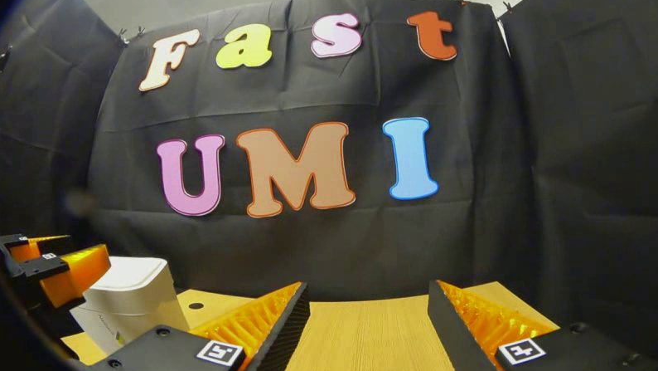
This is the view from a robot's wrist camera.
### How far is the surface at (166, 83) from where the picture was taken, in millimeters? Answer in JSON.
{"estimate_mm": 866}

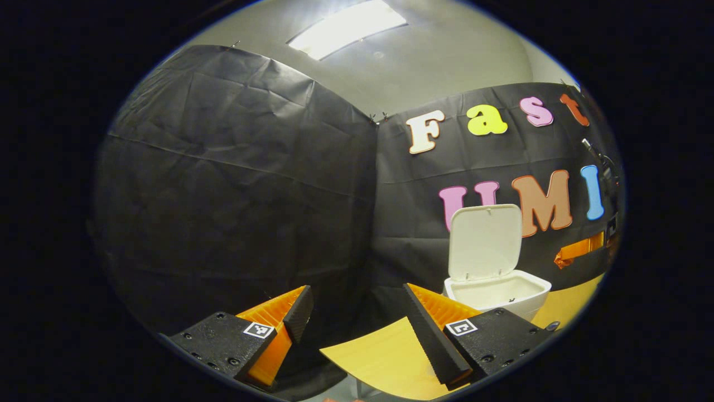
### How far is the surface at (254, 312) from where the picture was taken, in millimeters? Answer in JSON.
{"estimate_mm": 75}

